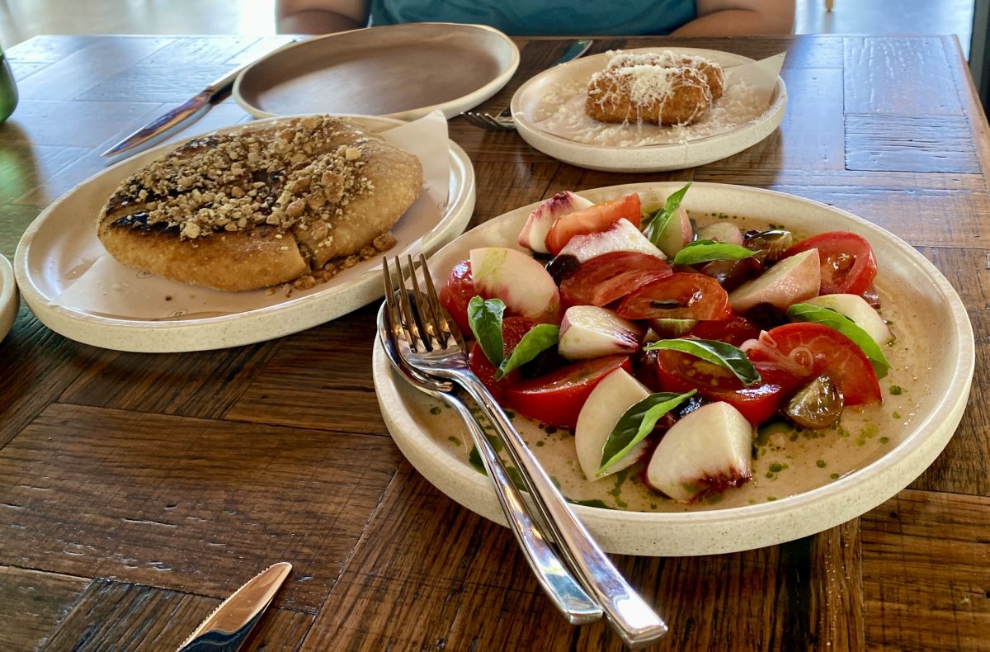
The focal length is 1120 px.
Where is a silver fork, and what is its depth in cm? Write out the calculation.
Pixel: (541, 492)
Edge pixels: (387, 271), (645, 643)
Apparent size = sqrt((645 - 387)**2 + (643 - 271)**2) = 453 px
Physical size ~ 17.8 cm
Distance = focal length * physical size / apparent size = 1120 * 17.8 / 453 = 44.0 cm
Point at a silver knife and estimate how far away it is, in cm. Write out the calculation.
Pixel: (183, 110)
Edge pixels: (102, 156), (296, 39)
Apparent size = sqrt((296 - 102)**2 + (156 - 39)**2) = 227 px
Physical size ~ 17.0 cm
Distance = focal length * physical size / apparent size = 1120 * 17.0 / 227 = 83.9 cm
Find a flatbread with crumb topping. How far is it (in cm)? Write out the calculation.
Pixel: (261, 202)
Edge pixels: (97, 232), (421, 176)
Apparent size = sqrt((421 - 97)**2 + (232 - 176)**2) = 329 px
Physical size ~ 18.4 cm
Distance = focal length * physical size / apparent size = 1120 * 18.4 / 329 = 62.6 cm
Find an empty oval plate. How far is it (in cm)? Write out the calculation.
Pixel: (381, 73)
Edge pixels: (234, 87), (518, 59)
Apparent size = sqrt((518 - 234)**2 + (87 - 59)**2) = 285 px
Physical size ~ 22.2 cm
Distance = focal length * physical size / apparent size = 1120 * 22.2 / 285 = 87.2 cm
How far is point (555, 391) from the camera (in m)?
0.484
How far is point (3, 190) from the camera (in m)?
0.759
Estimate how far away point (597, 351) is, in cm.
49.5
